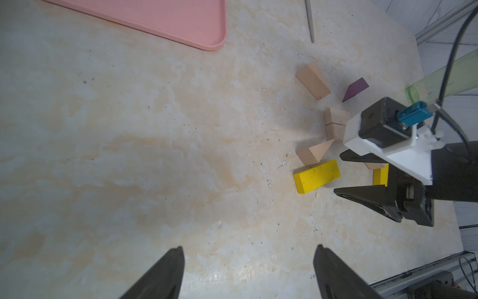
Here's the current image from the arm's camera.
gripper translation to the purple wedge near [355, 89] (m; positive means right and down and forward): [0.230, -0.044, 0.293]
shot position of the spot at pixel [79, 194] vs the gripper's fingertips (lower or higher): higher
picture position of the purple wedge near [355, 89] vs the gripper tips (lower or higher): higher
